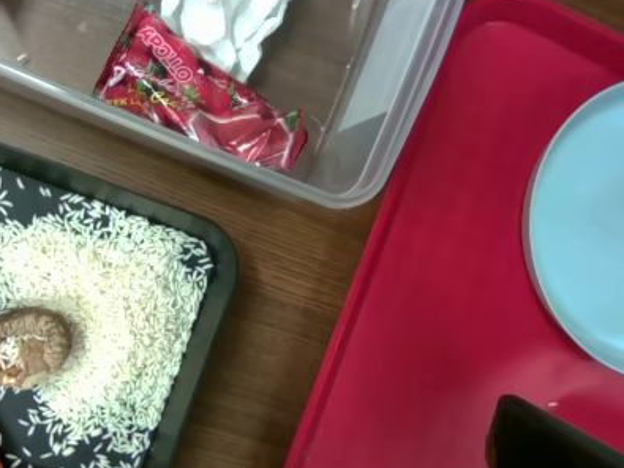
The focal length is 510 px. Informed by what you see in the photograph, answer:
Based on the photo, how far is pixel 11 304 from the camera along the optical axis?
0.258 metres

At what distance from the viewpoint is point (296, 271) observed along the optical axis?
303 mm

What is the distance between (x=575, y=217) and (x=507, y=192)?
0.049 m

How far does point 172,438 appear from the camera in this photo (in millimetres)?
253

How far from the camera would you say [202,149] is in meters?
0.209

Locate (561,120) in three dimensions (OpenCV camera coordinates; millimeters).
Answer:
(157, -72, 348)

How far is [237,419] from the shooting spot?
0.959 feet

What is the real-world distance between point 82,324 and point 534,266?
0.270 meters

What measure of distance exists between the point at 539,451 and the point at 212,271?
0.223 m

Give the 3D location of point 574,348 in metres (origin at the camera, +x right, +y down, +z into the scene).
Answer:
(0.165, 0.073, 0.346)

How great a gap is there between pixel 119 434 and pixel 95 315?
67 millimetres

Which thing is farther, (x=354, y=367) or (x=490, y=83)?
(x=490, y=83)

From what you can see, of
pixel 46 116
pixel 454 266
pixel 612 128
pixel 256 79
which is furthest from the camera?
pixel 612 128

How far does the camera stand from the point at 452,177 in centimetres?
32.8

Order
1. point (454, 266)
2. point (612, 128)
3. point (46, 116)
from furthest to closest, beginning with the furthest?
point (612, 128), point (454, 266), point (46, 116)

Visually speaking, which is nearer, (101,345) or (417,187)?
(101,345)

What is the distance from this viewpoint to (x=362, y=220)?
1.032 ft

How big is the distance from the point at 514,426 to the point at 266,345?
0.217 metres

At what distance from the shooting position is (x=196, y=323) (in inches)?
11.10

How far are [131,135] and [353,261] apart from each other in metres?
0.148

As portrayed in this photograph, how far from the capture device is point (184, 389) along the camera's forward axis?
0.264 metres

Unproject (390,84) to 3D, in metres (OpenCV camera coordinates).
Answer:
(0.034, -0.067, 0.236)
